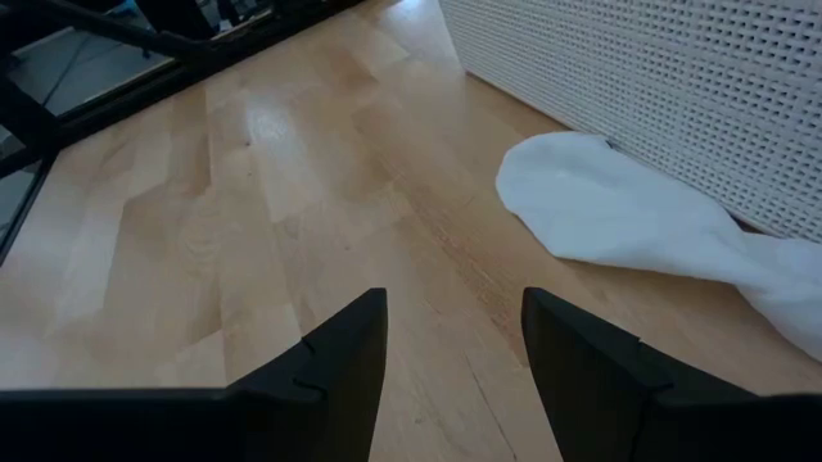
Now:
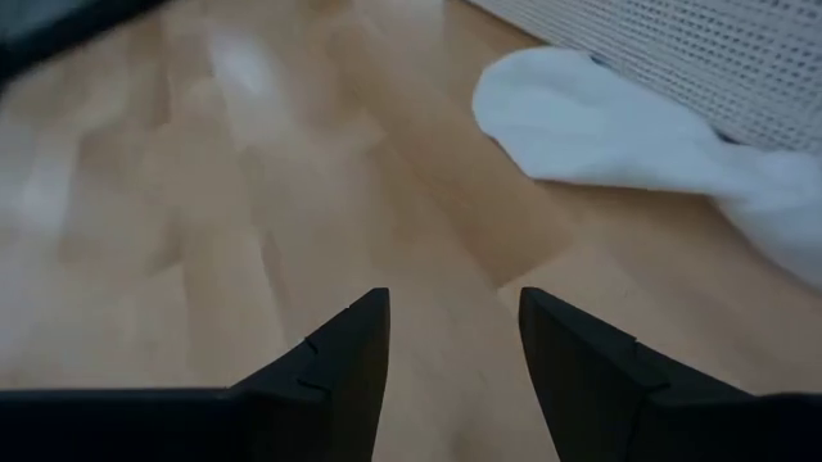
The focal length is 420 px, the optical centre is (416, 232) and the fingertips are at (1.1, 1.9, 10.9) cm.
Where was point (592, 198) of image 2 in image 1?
[615, 279]
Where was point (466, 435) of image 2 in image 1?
out of view
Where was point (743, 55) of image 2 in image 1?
[750, 153]
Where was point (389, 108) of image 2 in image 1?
[416, 183]
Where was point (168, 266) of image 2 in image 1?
[208, 334]
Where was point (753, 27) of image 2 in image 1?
[757, 130]
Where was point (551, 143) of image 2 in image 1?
[573, 223]
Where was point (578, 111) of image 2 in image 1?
[598, 194]
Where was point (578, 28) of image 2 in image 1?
[594, 115]
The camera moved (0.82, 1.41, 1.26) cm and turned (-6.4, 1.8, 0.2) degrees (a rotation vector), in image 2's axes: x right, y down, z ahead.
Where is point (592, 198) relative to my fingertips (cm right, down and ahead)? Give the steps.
Same point in image 1: (615, 279)
Lens distortion: small
With the camera's turn undone = (615, 279) rotated by (6.4, -1.8, -0.2) degrees = (598, 231)
Shift in y = 231 - 198 = 33 px
Pixels from centre = 231 - 232 = -1 px
Depth = (focal length * move down - pixels from centre * move ahead) / shift = (420 * 1.41 - (-1) * 1.26) / 33 = (592.2 - (-1.26)) / 33 = 593.46 / 33 = 18.0 cm
Right of the camera = (x - centre x) * depth / focal length = (592 - 416) * 18.0 / 420 = 7.5 cm
Down from the camera = (y - centre y) * depth / focal length = (198 - 232) * 18.0 / 420 = -1.5 cm
From the fingertips = (right, down, depth) - fingertips = (7.5, -1.5, 18.0) - (1.1, 1.9, 10.9) = (6.4, -3.4, 7.1) cm
Between the fingers? no
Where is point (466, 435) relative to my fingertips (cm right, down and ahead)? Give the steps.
Same point in image 1: out of view, so can't triangulate
Depth: about 13.6 cm
Right of the camera = (x - centre x) * depth / focal length = (466 - 416) * 13.6 / 420 = 1.6 cm
Down from the camera = (y - centre y) * depth / focal length = (435 - 232) * 13.6 / 420 = 6.6 cm
From the fingertips = (right, down, depth) - fingertips = (1.6, 6.6, 13.6) - (1.1, 1.9, 10.9) = (0.5, 4.7, 2.7) cm
Between the fingers? no
